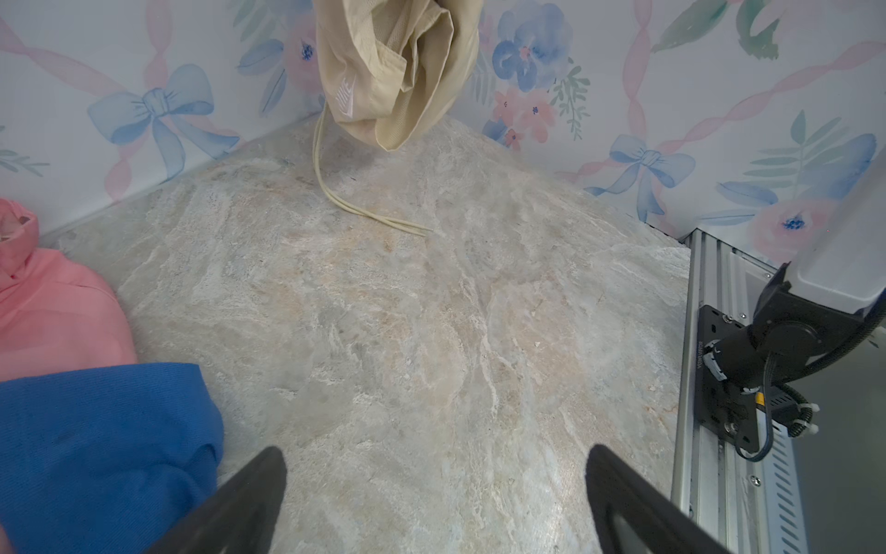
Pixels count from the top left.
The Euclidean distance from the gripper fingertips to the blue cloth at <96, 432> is 0.267m.
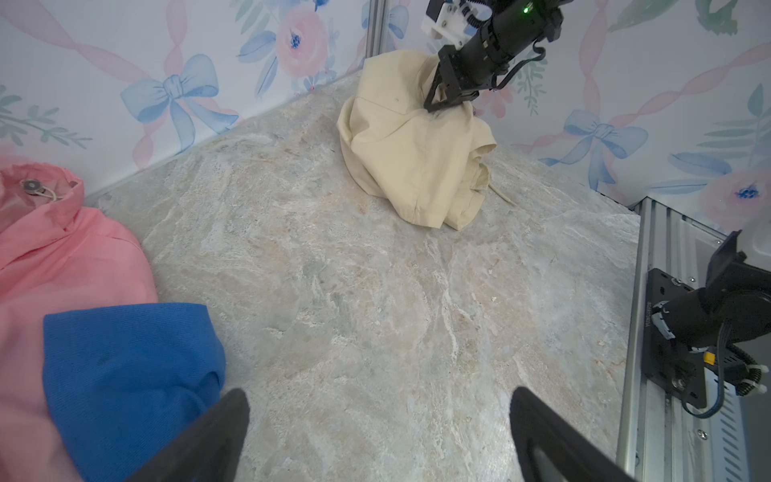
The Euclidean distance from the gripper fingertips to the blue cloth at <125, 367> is 0.254m.
